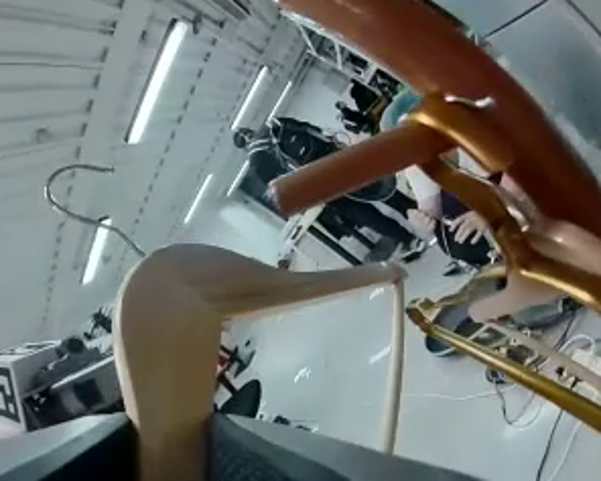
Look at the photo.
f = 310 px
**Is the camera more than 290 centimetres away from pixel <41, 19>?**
No

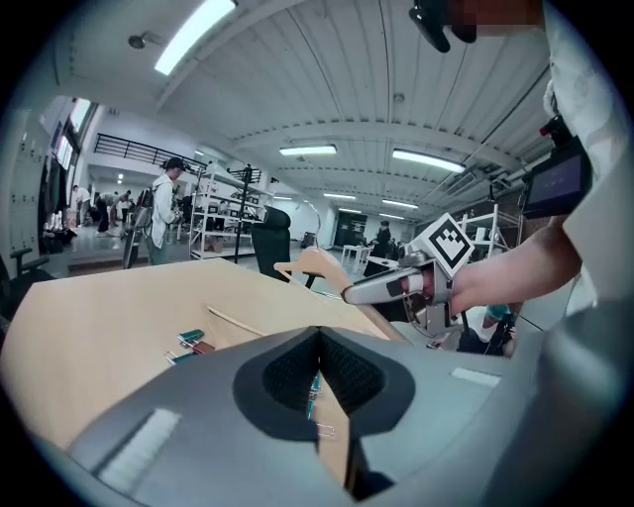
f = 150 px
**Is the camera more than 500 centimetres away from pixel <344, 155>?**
No

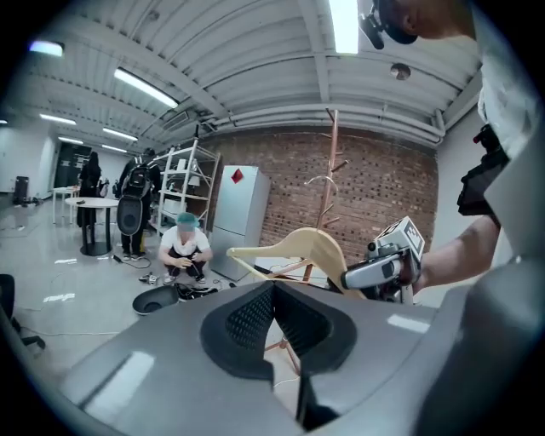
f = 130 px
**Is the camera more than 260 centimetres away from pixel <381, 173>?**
No

